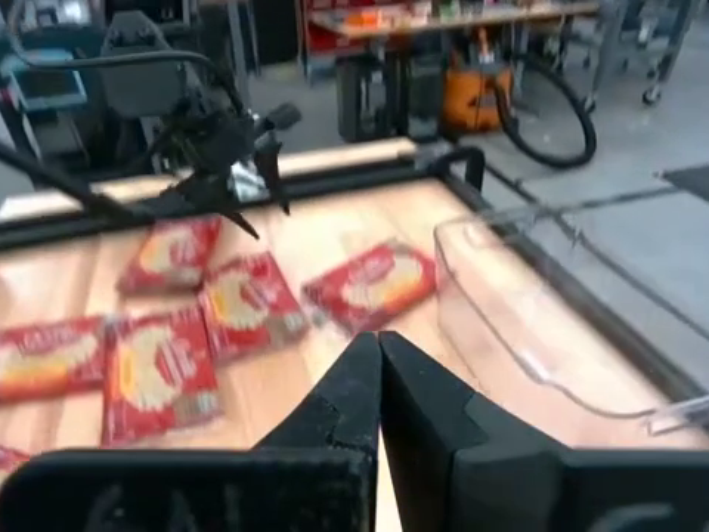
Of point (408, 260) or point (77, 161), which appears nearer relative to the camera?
point (408, 260)

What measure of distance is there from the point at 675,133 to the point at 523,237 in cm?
323.1

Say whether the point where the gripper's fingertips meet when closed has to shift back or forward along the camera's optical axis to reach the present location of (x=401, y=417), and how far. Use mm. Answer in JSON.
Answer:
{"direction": "back", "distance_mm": 27}

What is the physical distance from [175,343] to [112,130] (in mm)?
2602

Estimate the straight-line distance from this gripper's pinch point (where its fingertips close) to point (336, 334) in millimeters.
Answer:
405

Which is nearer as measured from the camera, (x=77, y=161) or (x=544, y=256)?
(x=544, y=256)

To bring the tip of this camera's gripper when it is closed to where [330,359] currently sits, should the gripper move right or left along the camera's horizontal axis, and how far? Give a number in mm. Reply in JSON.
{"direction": "left", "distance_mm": 29}

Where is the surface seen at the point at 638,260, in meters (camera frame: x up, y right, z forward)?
(0.022, 1.197, 2.076)

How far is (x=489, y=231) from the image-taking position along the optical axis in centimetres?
66.4

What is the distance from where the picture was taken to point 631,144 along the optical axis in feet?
10.035

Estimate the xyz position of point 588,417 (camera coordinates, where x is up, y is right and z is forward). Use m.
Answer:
(-0.131, 0.202, 0.422)

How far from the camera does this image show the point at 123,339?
0.479 metres

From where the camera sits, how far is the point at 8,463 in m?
0.369

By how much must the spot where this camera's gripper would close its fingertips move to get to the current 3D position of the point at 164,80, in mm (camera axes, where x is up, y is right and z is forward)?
(168, -156, 264)

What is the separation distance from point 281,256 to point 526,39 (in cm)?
345.3

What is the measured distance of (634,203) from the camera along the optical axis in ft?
8.152

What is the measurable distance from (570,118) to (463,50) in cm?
89.5

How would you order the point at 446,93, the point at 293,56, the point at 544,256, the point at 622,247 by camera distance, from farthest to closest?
the point at 293,56 > the point at 446,93 > the point at 622,247 > the point at 544,256

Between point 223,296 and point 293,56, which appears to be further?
point 293,56

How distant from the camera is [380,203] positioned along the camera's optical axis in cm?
74.5

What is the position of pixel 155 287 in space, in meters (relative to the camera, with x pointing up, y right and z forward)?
(-0.026, -0.237, 0.555)

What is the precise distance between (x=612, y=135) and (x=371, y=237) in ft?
10.203

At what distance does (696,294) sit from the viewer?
6.193ft

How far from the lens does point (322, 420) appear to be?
0.064 m

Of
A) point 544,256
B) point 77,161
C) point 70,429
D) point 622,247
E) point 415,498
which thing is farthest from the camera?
point 77,161

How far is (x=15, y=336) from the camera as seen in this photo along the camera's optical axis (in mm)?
490

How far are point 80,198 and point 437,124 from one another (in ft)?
9.378
